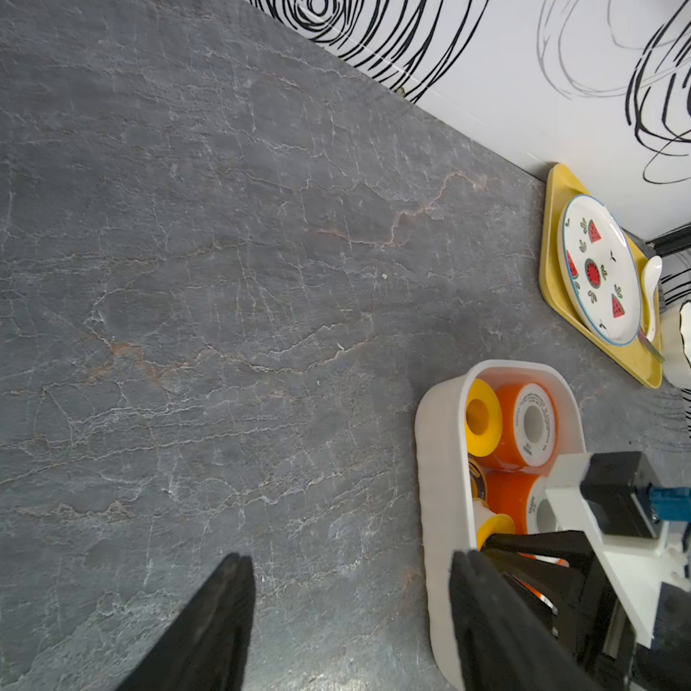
Q: In which direction and by how much should the end effector translate sideways to align with the yellow tape spool seen at x=483, y=408, in centimeters? Answer in a sentence.
A: In the left-right direction, the yellow tape spool seen at x=483, y=408 is displaced from the claw by 11.1 cm to the right.
Q: Tell me the along-axis distance from the gripper's tips to the yellow tape spool seen at x=483, y=408. (in centimeters) Answer in a sentence.
A: The forward distance from the fingertips along the gripper's axis to the yellow tape spool seen at x=483, y=408 is 20.7 cm.
